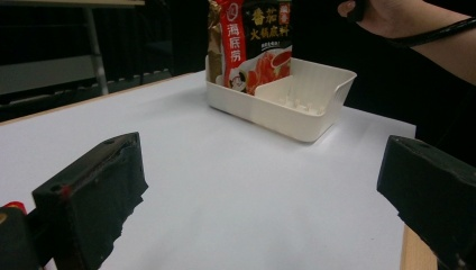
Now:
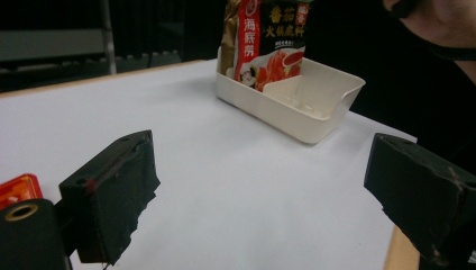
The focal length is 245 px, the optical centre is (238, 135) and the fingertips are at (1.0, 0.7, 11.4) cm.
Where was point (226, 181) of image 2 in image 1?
[224, 188]
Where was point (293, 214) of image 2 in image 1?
[299, 215]
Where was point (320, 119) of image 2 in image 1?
[315, 116]
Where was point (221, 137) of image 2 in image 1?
[217, 145]
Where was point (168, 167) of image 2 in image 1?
[163, 178]
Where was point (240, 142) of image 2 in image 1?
[237, 147]
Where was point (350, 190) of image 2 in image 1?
[355, 187]
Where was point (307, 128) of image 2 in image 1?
[303, 127]
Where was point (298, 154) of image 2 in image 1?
[297, 154]
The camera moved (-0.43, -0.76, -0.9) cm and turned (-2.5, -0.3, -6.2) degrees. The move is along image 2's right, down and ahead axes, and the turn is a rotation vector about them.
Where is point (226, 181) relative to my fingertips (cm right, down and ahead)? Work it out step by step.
In image 1: (224, 188)
Lens distortion: small
With the camera's turn undone = (224, 188) rotated by (2.5, 0.3, 6.2) degrees = (220, 175)
Parallax in x = 220 - 226 = -6 px, too small to triangulate
Depth: about 28.5 cm
Right of the camera = (x - centre x) * depth / focal length = (226 - 238) * 28.5 / 245 = -1.4 cm
Down from the camera = (y - centre y) * depth / focal length = (181 - 135) * 28.5 / 245 = 5.4 cm
From the fingertips = (right, down, depth) - fingertips = (-1.4, 5.4, 28.5) - (1.0, 0.7, 11.4) = (-2.4, 4.7, 17.1) cm
Between the fingers? no
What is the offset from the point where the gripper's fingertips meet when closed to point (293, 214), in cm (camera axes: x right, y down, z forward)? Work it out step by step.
In image 1: (299, 215)
Lens distortion: small
With the camera's turn undone = (299, 215) rotated by (2.5, 0.3, 6.2) degrees = (291, 210)
Parallax in y = 210 - 214 = -4 px, too small to triangulate
Depth: about 26.1 cm
Right of the camera = (x - centre x) * depth / focal length = (293 - 238) * 26.1 / 245 = 5.9 cm
Down from the camera = (y - centre y) * depth / focal length = (214 - 135) * 26.1 / 245 = 8.4 cm
From the fingertips = (right, down, depth) - fingertips = (5.9, 8.4, 26.1) - (1.0, 0.7, 11.4) = (4.9, 7.7, 14.7) cm
Between the fingers? no
